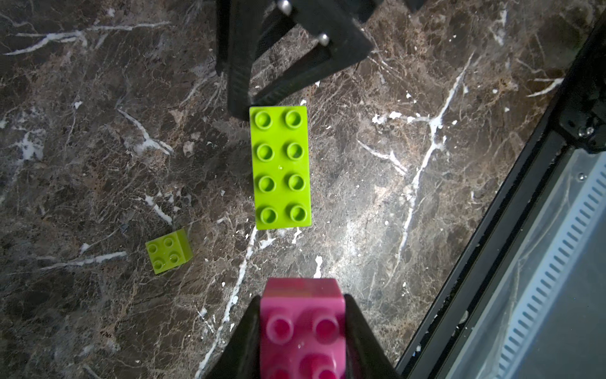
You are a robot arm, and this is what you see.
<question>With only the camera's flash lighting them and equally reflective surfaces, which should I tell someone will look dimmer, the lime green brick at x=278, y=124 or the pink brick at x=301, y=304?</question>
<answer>the lime green brick</answer>
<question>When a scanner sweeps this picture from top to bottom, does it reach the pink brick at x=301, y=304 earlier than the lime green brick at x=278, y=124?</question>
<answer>no</answer>
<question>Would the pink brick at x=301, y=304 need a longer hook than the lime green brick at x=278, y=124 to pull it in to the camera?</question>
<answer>no</answer>
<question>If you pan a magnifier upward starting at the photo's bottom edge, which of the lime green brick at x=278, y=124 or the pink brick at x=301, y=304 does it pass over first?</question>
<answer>the pink brick</answer>
